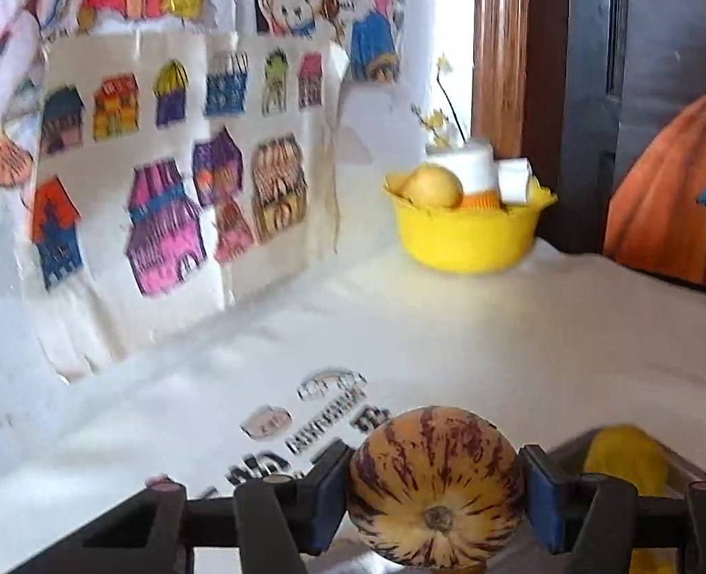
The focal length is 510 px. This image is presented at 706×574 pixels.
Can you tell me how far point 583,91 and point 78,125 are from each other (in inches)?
30.45

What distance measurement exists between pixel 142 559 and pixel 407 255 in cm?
61.9

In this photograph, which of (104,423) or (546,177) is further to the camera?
(546,177)

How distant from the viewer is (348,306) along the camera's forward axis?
552mm

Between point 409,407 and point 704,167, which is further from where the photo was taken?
point 704,167

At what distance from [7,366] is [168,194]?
0.635 ft

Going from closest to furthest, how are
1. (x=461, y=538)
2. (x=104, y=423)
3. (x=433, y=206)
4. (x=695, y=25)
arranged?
1. (x=461, y=538)
2. (x=104, y=423)
3. (x=433, y=206)
4. (x=695, y=25)

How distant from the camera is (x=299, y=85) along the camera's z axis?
19.90 inches

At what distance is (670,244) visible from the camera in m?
0.78

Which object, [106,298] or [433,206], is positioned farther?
[433,206]

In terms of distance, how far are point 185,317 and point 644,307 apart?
1.619 feet

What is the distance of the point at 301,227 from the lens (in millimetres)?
557

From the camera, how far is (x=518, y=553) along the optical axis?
0.25 meters

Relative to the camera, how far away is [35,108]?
0.985 ft

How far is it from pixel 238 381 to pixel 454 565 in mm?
340

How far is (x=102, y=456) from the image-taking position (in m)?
0.34

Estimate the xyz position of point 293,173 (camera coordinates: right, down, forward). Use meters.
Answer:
(-0.065, -0.120, 0.529)

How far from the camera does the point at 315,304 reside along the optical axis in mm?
563

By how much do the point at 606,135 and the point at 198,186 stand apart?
2.256 ft

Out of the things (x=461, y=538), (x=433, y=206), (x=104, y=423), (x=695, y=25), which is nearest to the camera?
(x=461, y=538)

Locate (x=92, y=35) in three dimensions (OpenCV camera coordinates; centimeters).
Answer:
(-19.6, -18.5, 30.5)

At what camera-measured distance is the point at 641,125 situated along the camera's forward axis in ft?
2.41

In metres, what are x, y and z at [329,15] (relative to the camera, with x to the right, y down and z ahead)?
(-0.036, -0.303, 0.512)
